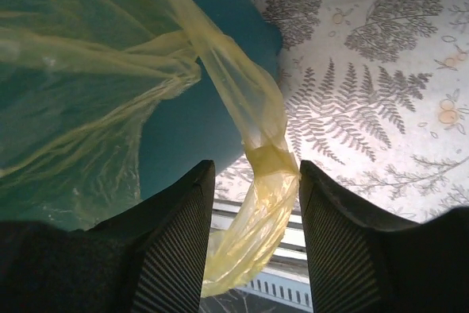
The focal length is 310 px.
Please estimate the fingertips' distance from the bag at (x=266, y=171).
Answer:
0.006m
